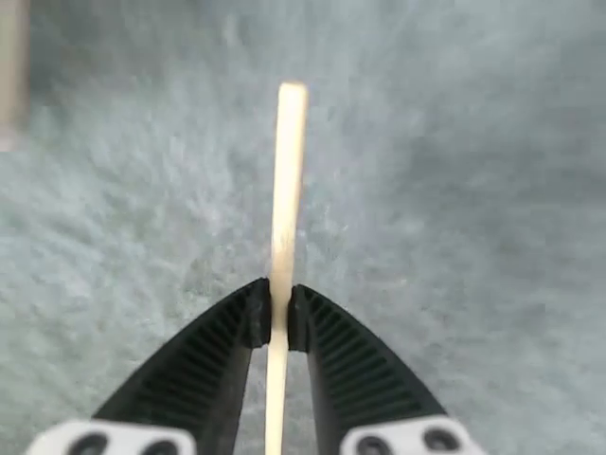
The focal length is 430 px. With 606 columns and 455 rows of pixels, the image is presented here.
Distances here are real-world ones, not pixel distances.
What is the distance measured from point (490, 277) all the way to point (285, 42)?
149 mm

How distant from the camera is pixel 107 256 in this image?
0.20m

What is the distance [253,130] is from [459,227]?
10.8 cm

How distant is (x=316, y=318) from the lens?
0.12 metres

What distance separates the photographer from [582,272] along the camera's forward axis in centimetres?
21.8

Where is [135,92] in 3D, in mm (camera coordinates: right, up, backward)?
(-68, 54, -180)

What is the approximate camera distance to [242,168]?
192 mm

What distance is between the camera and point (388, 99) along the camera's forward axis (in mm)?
184

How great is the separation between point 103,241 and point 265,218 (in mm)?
77

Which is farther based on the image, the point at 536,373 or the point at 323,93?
the point at 536,373

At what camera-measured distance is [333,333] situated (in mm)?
109

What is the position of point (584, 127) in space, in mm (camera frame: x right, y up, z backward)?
(128, 43, -192)

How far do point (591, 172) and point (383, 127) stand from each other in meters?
0.10

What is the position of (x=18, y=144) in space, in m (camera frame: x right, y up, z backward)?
(-0.120, 0.034, -0.185)

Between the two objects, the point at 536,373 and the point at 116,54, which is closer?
the point at 116,54

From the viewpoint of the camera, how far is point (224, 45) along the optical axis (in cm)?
17.5

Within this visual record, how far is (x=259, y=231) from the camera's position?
20.3cm

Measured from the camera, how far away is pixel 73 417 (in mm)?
236

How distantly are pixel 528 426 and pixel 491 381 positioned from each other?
4.2 cm

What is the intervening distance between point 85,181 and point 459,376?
214mm
